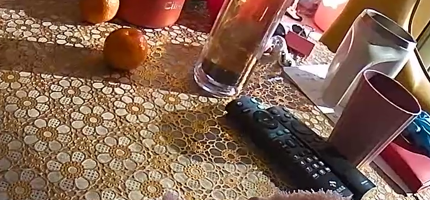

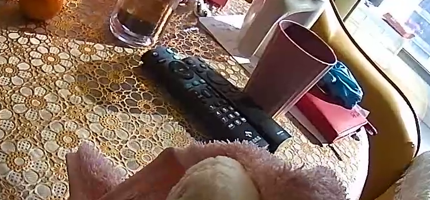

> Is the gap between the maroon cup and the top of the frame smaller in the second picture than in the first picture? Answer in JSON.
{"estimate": "yes"}
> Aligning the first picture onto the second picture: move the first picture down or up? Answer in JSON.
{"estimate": "up"}
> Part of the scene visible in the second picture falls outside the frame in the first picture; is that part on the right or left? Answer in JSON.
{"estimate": "right"}
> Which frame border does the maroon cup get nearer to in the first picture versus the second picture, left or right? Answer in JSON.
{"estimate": "right"}
